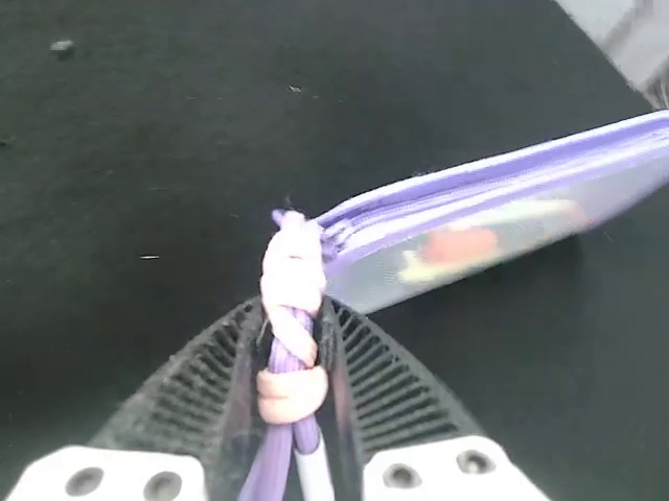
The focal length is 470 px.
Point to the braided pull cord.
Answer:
(285, 272)

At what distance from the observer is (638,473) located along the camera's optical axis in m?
0.300

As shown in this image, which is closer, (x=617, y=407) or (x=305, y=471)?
(x=305, y=471)

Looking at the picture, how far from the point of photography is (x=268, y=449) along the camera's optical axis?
118 millimetres

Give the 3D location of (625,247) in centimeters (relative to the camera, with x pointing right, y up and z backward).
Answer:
(21.1, 0.2, -35.3)

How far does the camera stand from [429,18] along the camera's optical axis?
38.5 cm

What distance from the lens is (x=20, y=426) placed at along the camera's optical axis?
0.238 meters

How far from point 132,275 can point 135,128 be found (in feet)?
0.316

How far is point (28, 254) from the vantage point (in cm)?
26.2

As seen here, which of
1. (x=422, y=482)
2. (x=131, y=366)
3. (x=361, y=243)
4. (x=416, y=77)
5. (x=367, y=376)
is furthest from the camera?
(x=416, y=77)

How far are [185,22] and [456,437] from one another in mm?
344

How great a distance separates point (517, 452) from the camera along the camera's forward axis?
0.288 metres

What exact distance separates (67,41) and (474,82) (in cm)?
29.4

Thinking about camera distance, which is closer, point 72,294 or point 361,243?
point 361,243

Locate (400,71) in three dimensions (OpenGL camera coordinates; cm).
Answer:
(4.4, 13.7, -36.1)

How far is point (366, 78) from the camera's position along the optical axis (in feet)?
1.149

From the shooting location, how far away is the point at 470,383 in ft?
0.967

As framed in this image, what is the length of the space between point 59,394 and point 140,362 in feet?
0.136
